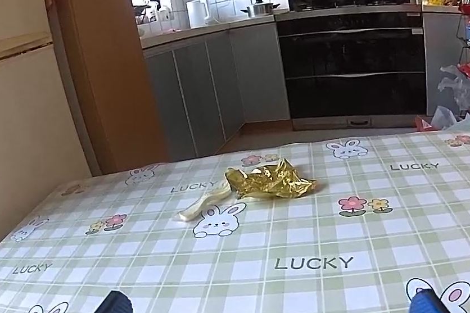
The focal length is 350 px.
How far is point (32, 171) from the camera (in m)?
0.748
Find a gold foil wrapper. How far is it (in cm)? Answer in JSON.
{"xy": [279, 179], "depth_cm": 58.6}
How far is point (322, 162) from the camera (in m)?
0.659
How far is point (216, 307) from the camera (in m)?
0.368
